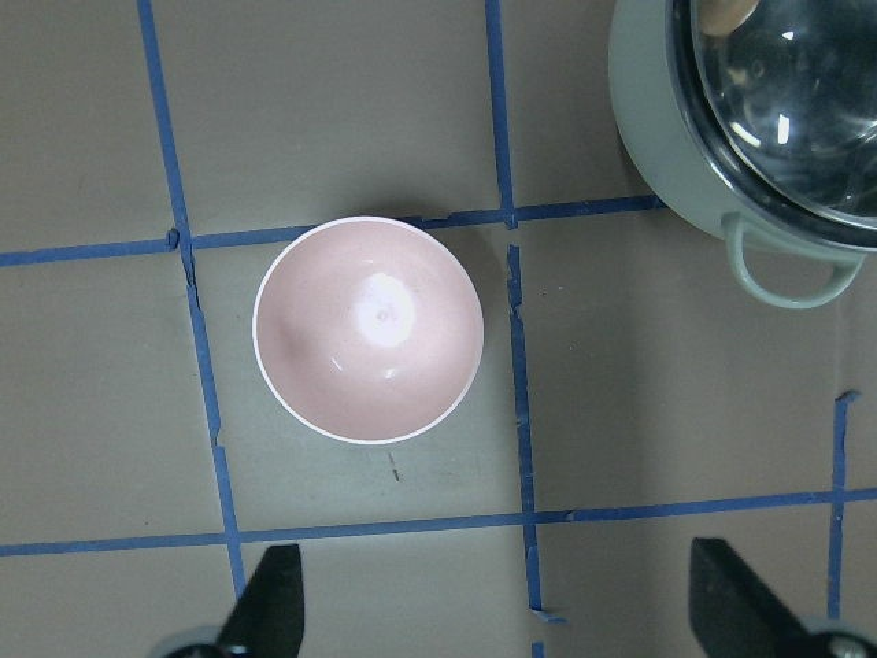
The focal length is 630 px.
Prompt: How far should you strafe to line up with the lid?
Response: Right: 20.1 cm.

Prompt: Are the gripper and the pink bowl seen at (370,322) aligned to within 4 cm?
Response: No.

Prompt: How far is the pink bowl from where the picture was taken?
Response: Approximately 46.7 cm.

